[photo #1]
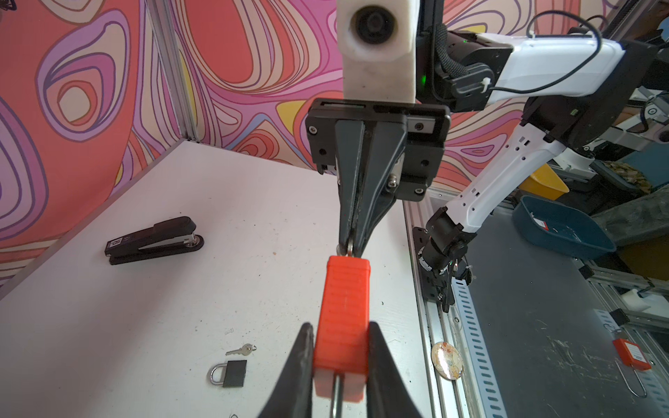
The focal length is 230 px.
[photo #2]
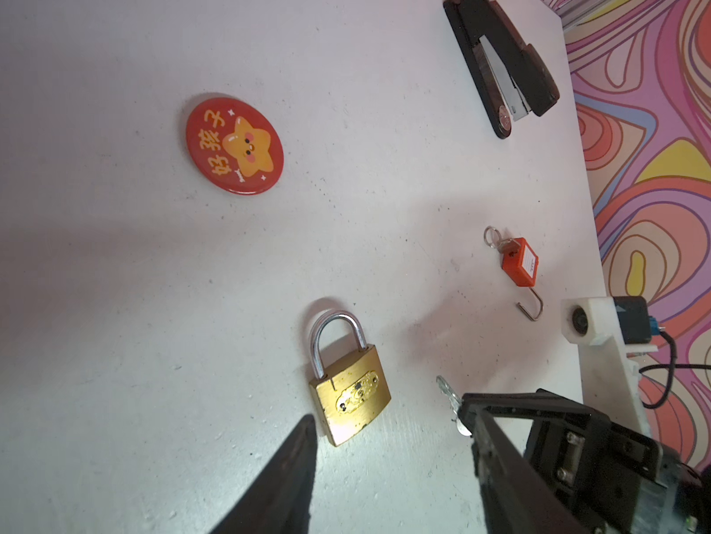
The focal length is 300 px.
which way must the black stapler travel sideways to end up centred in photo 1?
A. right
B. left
A

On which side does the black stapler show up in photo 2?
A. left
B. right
B

